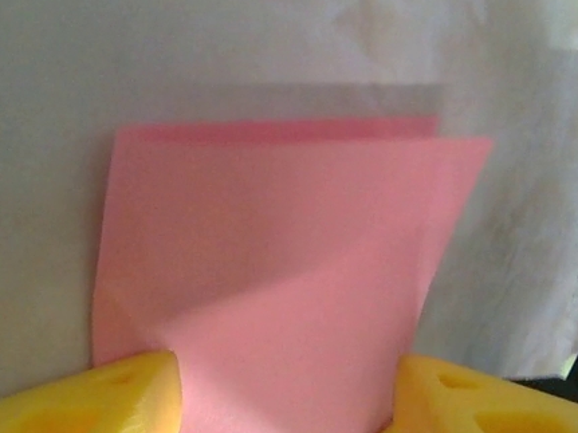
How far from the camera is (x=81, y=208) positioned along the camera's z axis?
0.078m

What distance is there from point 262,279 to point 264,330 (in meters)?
0.012

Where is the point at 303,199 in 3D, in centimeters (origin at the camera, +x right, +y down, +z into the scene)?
(0.3, -0.4, 11.2)

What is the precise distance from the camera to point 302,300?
0.120m

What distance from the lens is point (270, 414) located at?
0.123 metres

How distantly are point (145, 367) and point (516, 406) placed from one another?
0.055 metres

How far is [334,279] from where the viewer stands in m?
0.127

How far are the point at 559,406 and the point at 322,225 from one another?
0.193 feet

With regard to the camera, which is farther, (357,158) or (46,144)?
(357,158)

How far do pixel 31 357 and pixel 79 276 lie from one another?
0.013 meters

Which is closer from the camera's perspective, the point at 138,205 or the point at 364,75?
the point at 138,205

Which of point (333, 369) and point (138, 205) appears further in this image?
point (333, 369)

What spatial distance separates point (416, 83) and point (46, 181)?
92 mm

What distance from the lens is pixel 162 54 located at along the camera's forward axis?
0.080m

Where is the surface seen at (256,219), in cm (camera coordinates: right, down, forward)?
(-0.6, 0.0, 10.4)

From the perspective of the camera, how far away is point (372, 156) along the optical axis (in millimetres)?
125

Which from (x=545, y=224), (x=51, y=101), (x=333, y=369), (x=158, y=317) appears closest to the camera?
(x=51, y=101)

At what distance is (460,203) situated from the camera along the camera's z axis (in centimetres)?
16.5

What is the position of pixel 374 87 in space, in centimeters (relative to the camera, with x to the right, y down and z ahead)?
(2.0, -2.9, 11.9)

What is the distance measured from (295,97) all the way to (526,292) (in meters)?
0.172

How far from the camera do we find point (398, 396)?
9.4 centimetres

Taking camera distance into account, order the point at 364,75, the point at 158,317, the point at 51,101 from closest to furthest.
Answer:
the point at 51,101 → the point at 158,317 → the point at 364,75

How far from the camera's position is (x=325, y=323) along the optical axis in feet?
0.424
